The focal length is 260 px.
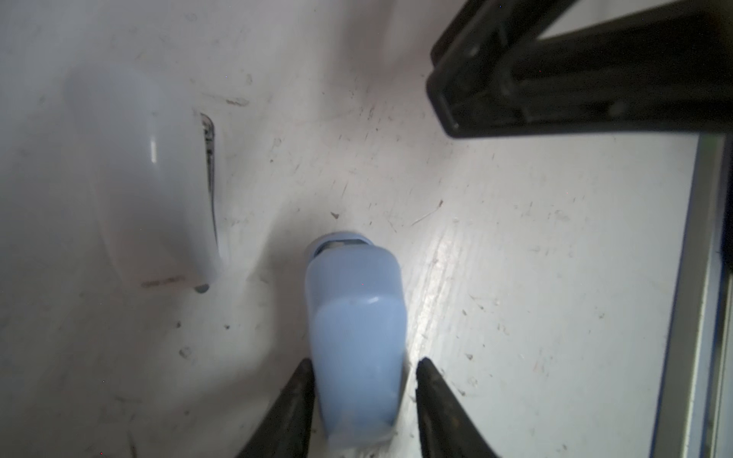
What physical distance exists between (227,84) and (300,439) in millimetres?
120

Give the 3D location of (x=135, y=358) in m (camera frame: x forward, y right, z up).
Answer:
(0.088, -0.079, -0.043)

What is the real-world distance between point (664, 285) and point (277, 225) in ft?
0.628

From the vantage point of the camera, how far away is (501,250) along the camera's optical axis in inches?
4.60

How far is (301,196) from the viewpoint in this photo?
0.338 ft

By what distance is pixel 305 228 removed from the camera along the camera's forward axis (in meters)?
0.102

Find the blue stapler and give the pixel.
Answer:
[357,317]

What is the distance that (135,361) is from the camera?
3.47 inches

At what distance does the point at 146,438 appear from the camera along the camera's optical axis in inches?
3.39

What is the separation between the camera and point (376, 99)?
114 mm

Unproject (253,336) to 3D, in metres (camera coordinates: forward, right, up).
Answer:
(0.095, -0.041, -0.039)

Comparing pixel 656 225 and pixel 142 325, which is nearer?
pixel 142 325

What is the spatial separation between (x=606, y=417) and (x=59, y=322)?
221 millimetres

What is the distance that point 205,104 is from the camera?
0.101 meters

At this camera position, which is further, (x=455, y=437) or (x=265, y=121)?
(x=265, y=121)

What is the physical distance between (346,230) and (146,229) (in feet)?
0.204

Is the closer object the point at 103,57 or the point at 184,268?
the point at 184,268

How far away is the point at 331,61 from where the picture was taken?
11.2 cm
